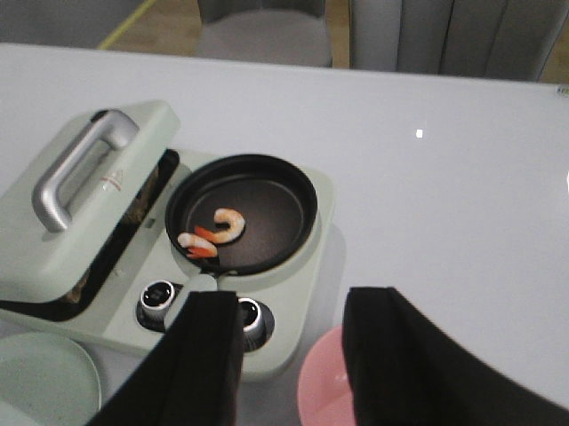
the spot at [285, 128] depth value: 0.684 metres
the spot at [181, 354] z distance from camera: 0.086 metres
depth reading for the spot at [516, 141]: 0.626 metres
